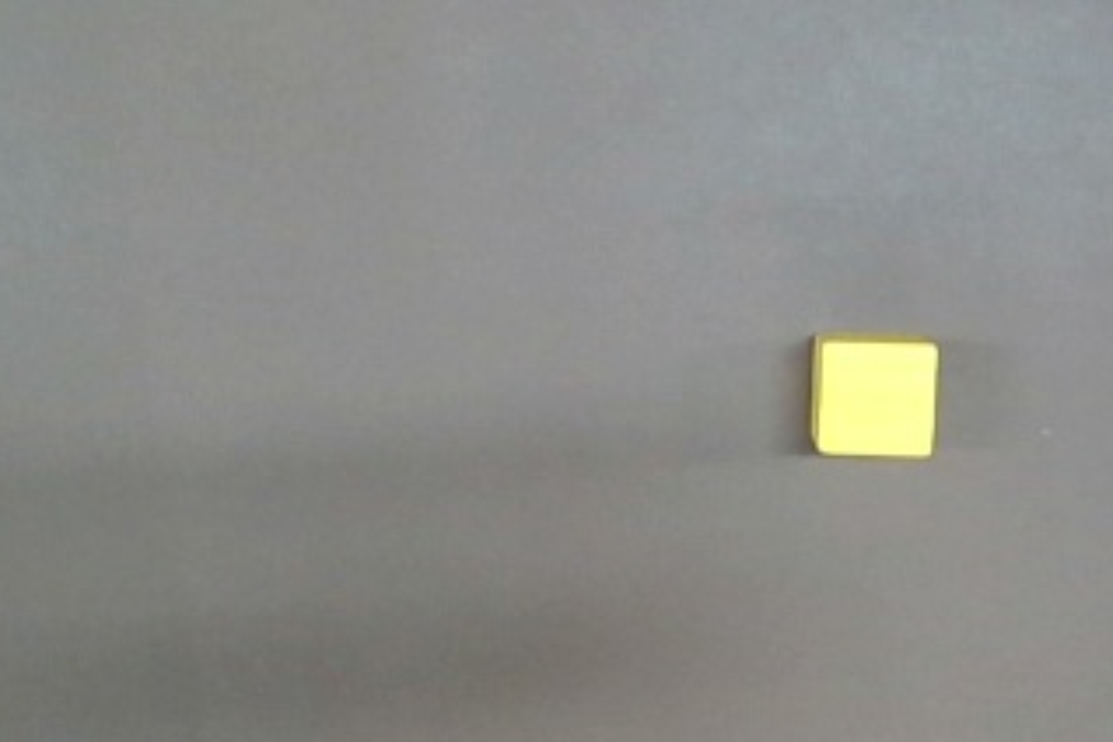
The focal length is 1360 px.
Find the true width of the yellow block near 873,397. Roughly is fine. Roughly 5 centimeters.
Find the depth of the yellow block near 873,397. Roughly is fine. Roughly 59 centimeters.
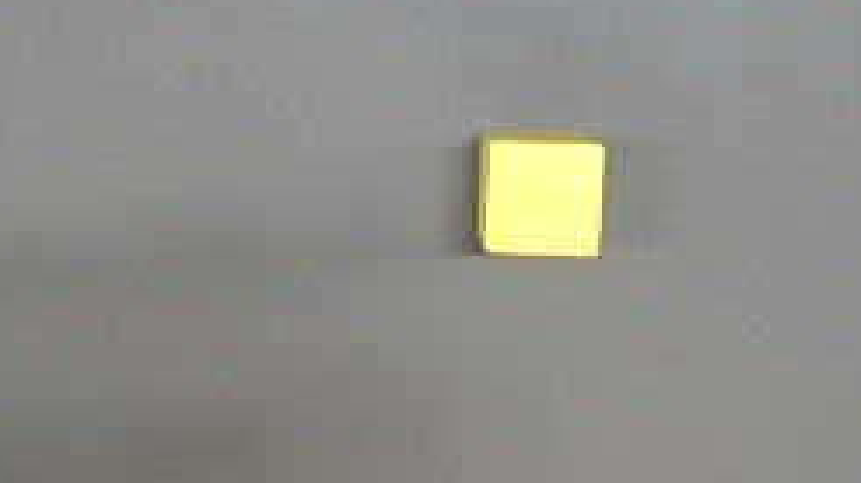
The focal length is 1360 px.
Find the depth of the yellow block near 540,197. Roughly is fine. Roughly 59 centimeters.
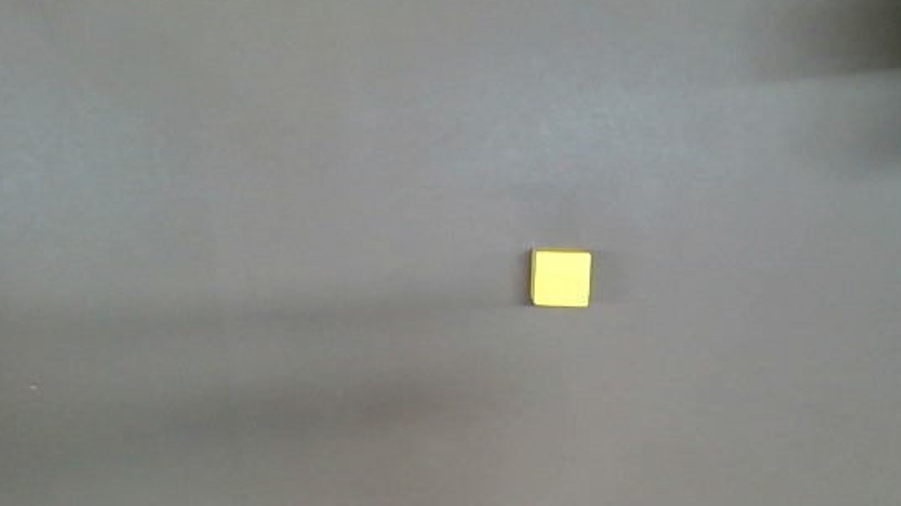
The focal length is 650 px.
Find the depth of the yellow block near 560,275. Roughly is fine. Roughly 59 centimeters.
